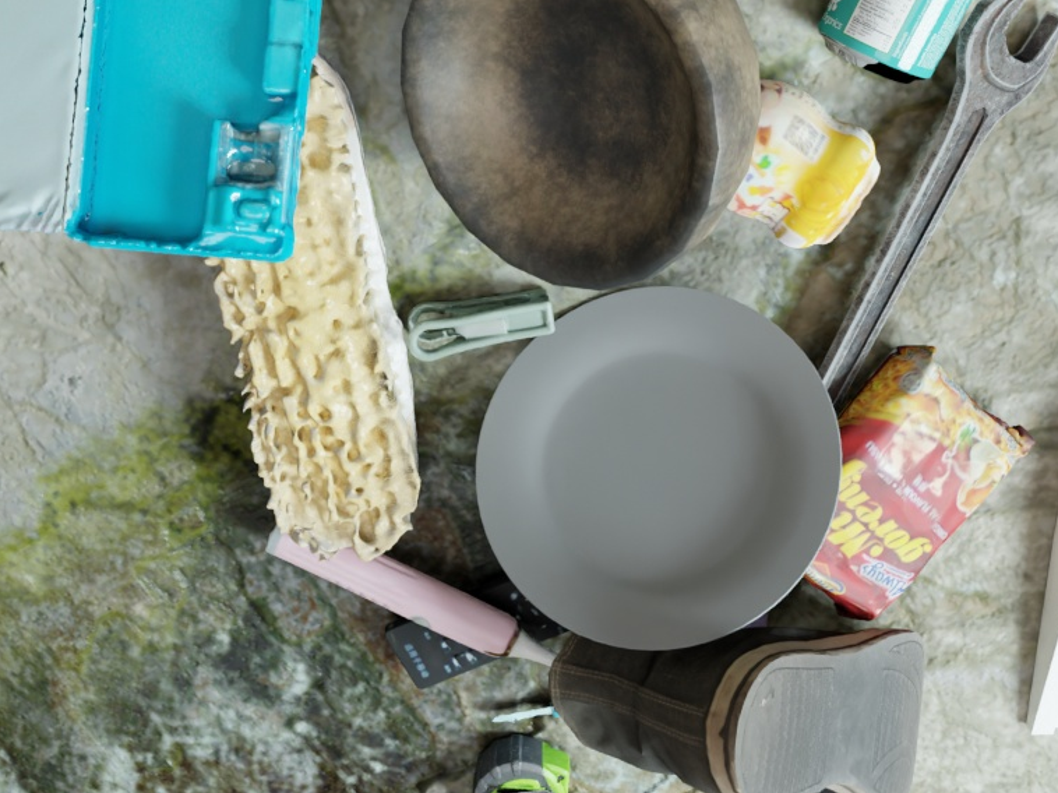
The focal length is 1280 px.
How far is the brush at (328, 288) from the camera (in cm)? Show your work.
Opposite edges: (309, 89), (408, 531)
Physical size parallel to the image plane ≈ 22.4 cm
Size in the image = √((408 - 309)² + (531 - 89)²) = 453 px
Depth = focal length · physical size / size in the image = 1280 · 22.4 / 453 = 63.3 cm
